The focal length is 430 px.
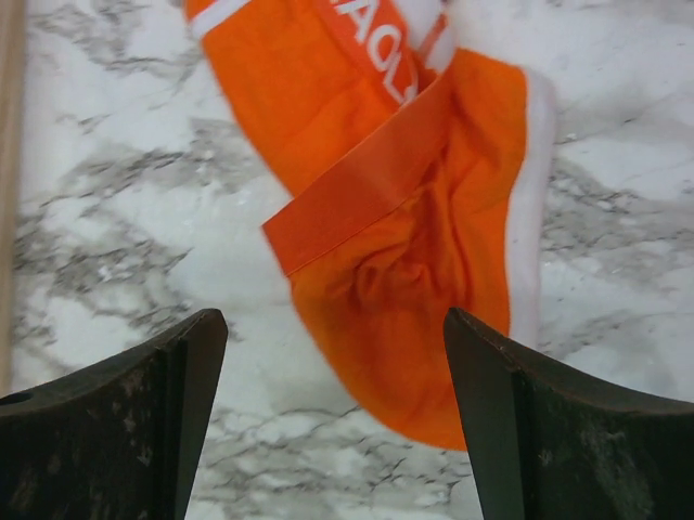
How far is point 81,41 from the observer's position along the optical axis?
0.238 metres

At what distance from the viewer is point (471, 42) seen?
0.665 ft

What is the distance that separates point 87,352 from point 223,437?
0.098 meters

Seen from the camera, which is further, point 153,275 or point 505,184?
point 153,275

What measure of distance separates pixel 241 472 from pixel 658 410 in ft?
0.768

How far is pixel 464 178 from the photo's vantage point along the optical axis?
19.3 cm

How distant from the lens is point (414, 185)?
180mm

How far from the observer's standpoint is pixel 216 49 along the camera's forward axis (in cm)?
20.9

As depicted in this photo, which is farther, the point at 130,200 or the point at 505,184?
the point at 130,200

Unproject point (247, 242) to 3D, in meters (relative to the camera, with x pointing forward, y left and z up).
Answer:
(0.230, 0.056, 0.011)

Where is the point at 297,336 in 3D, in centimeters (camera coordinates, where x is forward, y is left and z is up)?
(23.0, 2.9, -4.0)

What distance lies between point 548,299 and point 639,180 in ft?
0.225

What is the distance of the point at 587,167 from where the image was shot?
198 millimetres

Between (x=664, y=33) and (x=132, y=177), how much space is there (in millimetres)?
274

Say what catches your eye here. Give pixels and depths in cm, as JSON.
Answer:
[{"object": "orange brief", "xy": [401, 249], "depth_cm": 18.5}]

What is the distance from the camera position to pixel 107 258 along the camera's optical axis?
0.246 meters

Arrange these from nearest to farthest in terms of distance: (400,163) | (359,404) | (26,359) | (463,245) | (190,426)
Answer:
(190,426)
(400,163)
(463,245)
(359,404)
(26,359)

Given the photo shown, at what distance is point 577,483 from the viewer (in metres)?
0.063
